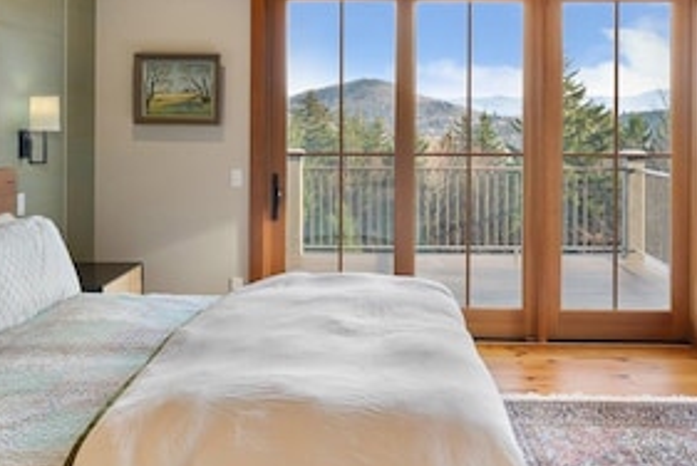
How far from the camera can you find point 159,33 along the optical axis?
4.47 meters

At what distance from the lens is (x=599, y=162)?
14.8ft

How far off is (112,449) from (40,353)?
36.6 inches

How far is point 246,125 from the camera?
178 inches

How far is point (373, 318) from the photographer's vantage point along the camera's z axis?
2.64 m

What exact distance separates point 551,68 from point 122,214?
277 centimetres

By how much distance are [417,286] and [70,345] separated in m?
1.31

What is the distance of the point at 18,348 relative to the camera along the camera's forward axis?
2.60 metres

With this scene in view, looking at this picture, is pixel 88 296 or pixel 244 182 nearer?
pixel 88 296

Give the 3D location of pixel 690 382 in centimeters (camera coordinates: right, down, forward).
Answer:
(179, 76, 401)

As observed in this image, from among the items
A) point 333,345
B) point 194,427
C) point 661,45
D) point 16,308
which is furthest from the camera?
point 661,45

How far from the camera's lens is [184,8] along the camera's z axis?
445cm

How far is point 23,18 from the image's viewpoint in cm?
365

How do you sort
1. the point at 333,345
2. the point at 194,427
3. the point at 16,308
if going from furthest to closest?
the point at 16,308, the point at 333,345, the point at 194,427

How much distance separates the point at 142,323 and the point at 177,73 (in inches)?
82.6

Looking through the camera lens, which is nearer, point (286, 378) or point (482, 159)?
point (286, 378)

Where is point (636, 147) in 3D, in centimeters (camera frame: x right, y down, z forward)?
(177, -53, 451)

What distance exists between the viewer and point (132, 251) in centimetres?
466

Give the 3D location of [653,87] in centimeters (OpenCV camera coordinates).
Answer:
(188, -90, 448)

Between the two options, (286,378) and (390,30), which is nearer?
(286,378)

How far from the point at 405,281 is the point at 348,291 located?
33 cm

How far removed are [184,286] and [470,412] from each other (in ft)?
10.2

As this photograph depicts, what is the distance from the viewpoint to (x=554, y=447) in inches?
126
